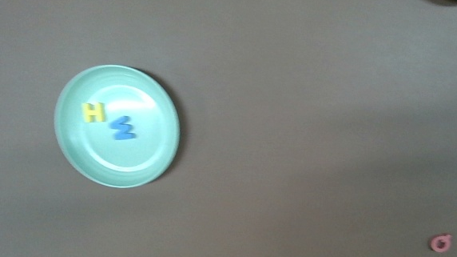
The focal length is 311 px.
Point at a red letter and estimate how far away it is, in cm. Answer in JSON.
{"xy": [440, 244], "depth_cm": 56.7}
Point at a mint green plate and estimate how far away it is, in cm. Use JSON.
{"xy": [152, 157], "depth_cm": 52.8}
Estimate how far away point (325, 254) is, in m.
0.573
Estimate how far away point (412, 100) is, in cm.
51.3
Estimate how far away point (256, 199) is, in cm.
55.0
